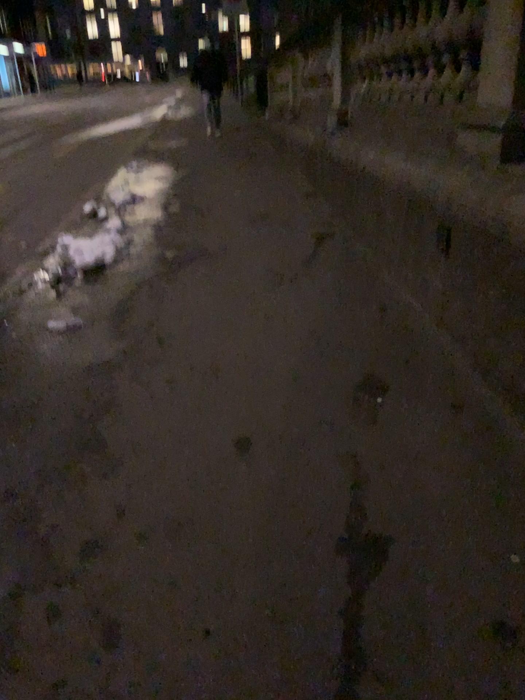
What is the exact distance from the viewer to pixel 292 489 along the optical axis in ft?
6.22

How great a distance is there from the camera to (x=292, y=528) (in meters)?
1.74

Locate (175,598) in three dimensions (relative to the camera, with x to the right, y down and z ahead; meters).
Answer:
(-0.23, 0.69, 1.55)

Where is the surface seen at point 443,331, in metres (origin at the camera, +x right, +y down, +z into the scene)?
(0.84, -0.05, 2.69)

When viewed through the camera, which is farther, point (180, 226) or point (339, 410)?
point (180, 226)

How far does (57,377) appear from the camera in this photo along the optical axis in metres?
2.72

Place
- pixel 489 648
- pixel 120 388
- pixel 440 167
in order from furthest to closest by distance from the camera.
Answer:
1. pixel 440 167
2. pixel 120 388
3. pixel 489 648

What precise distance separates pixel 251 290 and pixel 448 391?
147 cm

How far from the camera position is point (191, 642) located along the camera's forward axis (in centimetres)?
141

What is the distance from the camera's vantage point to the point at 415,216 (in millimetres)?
2908

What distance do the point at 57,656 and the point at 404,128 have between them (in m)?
3.27

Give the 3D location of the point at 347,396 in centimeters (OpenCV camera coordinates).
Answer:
(35, 22, 239)

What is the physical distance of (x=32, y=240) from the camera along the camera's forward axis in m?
4.50

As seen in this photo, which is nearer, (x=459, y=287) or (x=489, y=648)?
(x=489, y=648)

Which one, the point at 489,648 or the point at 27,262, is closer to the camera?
the point at 489,648

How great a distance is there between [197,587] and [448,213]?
1.81 meters

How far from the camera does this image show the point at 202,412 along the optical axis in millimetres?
2350

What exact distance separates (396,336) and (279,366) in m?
0.61

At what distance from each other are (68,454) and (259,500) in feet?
2.60

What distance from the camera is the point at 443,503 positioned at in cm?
179

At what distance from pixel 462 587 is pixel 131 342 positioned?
1958mm

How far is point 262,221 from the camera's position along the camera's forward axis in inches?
179

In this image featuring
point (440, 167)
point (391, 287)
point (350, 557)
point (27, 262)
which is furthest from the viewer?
point (27, 262)
